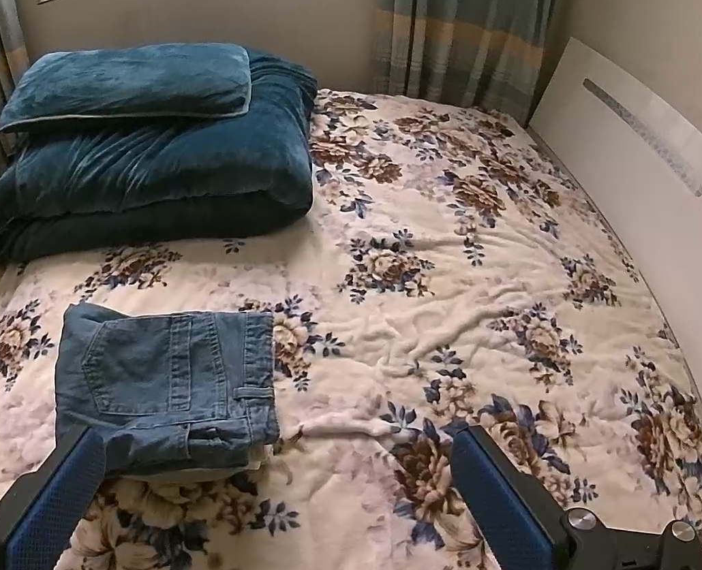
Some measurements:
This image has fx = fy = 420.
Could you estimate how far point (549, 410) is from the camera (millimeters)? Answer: 742 millimeters
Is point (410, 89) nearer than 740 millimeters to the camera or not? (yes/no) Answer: No
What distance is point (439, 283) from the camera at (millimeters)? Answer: 917 millimeters
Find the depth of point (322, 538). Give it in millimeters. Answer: 518 millimeters
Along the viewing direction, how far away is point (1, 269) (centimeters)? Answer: 80.1 centimeters
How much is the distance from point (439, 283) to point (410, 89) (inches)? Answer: 44.2 inches
